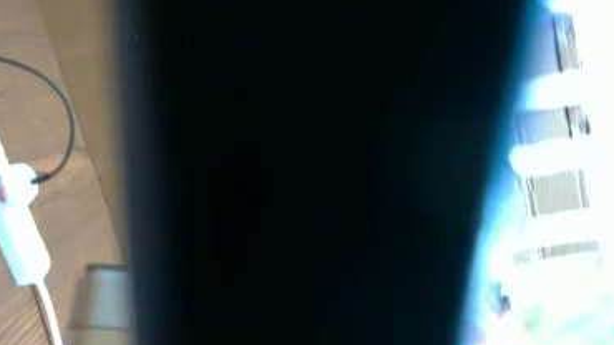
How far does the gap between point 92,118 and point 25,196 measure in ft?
1.234

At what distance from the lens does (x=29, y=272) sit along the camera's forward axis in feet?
2.121

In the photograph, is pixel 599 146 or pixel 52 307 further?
pixel 599 146

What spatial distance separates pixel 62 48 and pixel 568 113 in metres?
0.898

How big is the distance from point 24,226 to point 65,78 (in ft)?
1.276

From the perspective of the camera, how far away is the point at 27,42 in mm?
831

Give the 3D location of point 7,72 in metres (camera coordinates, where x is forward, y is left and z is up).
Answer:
(0.749, 0.442, 0.149)

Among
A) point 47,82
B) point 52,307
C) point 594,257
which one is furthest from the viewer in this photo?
point 594,257

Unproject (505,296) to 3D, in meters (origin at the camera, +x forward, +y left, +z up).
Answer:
(1.068, -0.370, -0.235)

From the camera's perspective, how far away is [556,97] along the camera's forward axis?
986 millimetres

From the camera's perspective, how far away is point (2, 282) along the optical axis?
0.611 m

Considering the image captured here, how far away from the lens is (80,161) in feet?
2.991

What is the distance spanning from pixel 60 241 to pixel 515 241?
2.620ft

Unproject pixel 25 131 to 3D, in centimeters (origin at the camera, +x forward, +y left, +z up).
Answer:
(75.2, 41.6, 6.1)

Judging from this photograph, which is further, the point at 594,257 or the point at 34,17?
the point at 594,257

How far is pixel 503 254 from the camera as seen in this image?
1050 mm

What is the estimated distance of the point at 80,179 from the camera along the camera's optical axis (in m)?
0.892

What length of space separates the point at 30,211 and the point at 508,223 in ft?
2.684

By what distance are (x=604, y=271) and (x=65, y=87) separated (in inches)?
41.21

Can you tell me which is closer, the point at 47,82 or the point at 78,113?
the point at 47,82

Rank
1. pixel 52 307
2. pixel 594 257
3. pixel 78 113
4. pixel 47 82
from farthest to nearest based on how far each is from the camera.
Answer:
1. pixel 594 257
2. pixel 78 113
3. pixel 47 82
4. pixel 52 307

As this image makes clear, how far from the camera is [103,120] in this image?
96.5 cm

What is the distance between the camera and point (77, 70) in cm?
94.3
